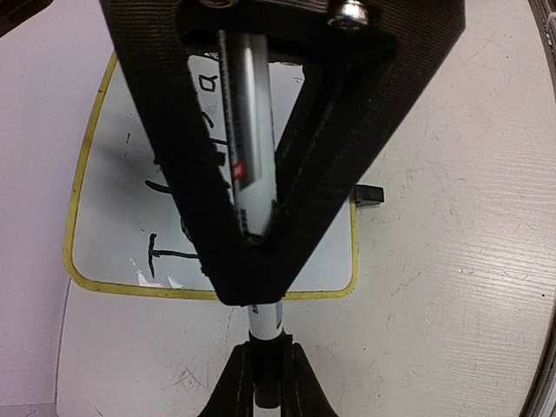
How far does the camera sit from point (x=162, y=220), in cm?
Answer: Around 16.8 cm
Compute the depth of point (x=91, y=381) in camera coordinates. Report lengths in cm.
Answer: Around 39.6 cm
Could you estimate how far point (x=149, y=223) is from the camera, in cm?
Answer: Around 16.4 cm
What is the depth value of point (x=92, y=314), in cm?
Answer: Around 43.1 cm
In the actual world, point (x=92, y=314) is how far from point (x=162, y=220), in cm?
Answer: Around 40.6 cm
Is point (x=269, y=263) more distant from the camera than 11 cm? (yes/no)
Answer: No
